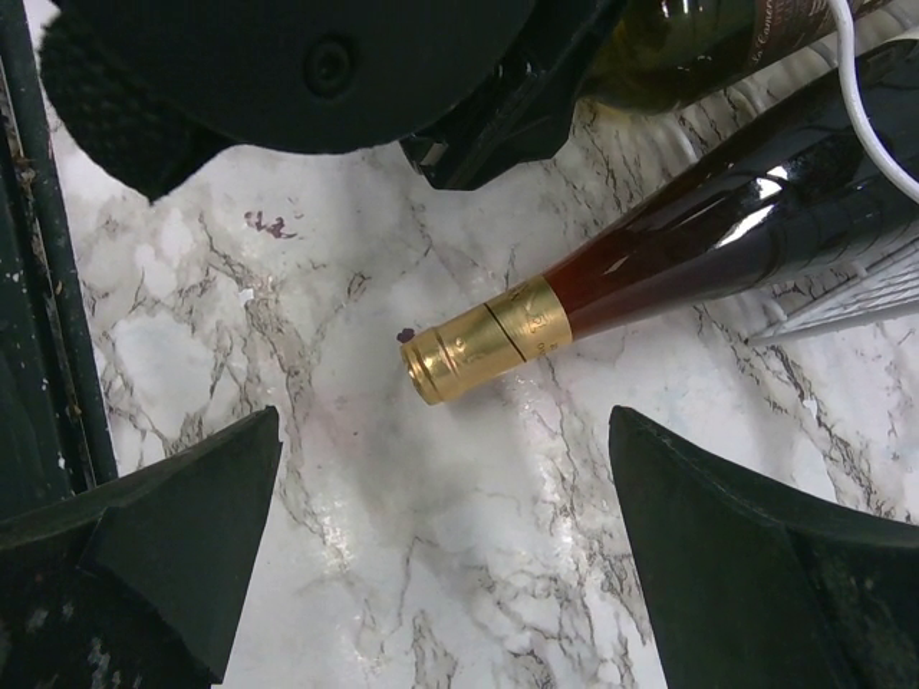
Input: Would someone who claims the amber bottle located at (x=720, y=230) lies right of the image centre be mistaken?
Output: No.
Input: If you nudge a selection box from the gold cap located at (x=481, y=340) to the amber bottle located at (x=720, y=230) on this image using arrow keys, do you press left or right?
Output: Right.
